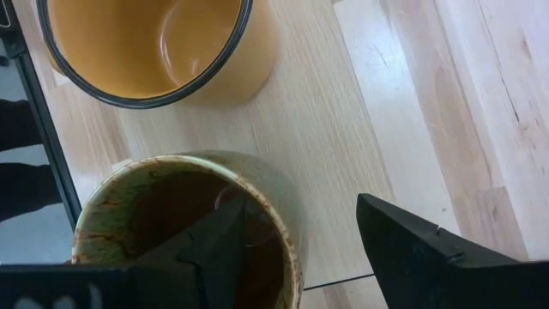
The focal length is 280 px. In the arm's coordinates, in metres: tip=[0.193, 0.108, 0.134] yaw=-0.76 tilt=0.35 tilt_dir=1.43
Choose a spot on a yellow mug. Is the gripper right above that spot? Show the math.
Yellow mug: pixel (147, 43)
Spot straight below the gripper: (317, 169)
Error right in the picture ≈ -0.126 m
Error up in the picture ≈ 0.094 m
Picture right, in the arm's axes = (cos(yaw), sin(yaw)) = (cos(-0.76), sin(-0.76)) = (0.725, -0.689)
Picture up, in the arm's axes = (-sin(yaw), cos(yaw)) = (0.689, 0.725)
Move = error right × picture right + error up × picture up = -0.126 × (0.725, -0.689) + 0.094 × (0.689, 0.725) = (-0.027, 0.155) m
Goal = tip + move = (0.193, 0.108) + (-0.027, 0.155) = (0.166, 0.263) m
Length of the move = √((-0.027)² + 0.155²) = 0.157 m
Lined up (within 0.02 m)? 0.157 ≥ 0.02, so no
